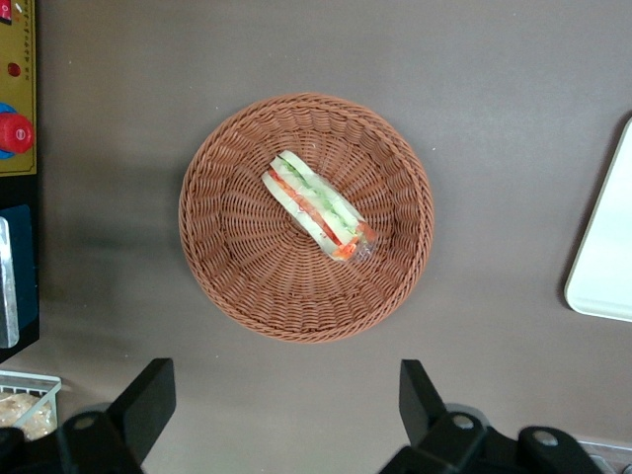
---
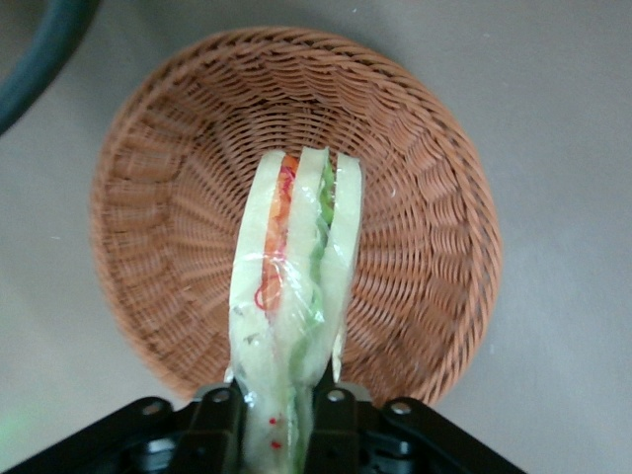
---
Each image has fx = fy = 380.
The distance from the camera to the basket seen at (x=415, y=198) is 26.9 centimeters.
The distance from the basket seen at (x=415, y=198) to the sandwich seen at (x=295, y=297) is 16.6 centimeters.
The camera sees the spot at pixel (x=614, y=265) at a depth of 26.0 centimeters.
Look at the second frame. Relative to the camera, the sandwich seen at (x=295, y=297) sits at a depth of 13.0 centimeters.
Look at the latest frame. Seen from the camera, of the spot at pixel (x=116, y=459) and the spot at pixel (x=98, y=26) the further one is the spot at pixel (x=98, y=26).
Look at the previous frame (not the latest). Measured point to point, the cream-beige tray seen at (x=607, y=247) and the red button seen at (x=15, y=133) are 72.0 centimeters apart.
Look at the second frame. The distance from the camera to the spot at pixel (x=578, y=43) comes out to 23.5 centimeters.
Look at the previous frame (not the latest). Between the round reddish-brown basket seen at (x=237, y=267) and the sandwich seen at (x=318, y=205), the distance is 16.8 centimeters.
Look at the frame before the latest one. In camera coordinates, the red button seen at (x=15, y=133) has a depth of 42.7 centimeters.
